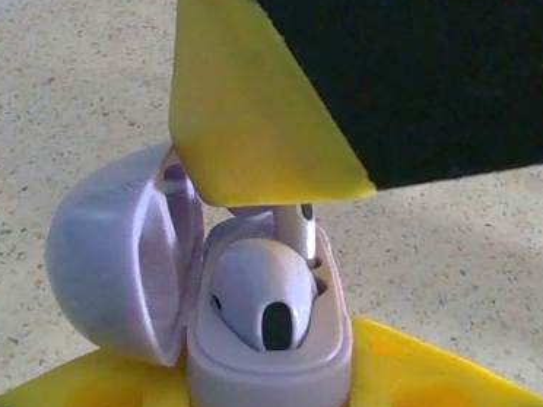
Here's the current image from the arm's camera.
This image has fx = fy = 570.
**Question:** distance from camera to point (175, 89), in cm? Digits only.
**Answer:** 7.5

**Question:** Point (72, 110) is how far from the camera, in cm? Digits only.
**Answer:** 33.0

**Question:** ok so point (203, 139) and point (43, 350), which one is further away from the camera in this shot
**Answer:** point (43, 350)

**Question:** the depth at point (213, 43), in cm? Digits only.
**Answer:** 6.3

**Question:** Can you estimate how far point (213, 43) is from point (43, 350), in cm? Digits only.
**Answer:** 20.4

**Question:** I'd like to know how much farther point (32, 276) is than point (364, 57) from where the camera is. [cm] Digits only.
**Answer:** 20.0

